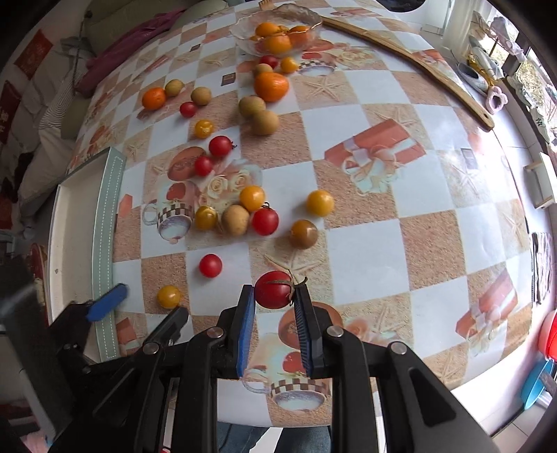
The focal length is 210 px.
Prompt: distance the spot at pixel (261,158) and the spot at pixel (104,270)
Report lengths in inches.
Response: ~8.8 in

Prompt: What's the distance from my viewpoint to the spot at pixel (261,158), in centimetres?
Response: ~19.3 cm

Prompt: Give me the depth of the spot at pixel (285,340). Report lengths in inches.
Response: ~6.4 in

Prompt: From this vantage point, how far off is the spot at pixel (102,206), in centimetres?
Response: ~19.7 cm

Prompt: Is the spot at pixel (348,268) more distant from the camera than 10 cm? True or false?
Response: true

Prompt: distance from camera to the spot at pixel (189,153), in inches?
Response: ~8.4 in

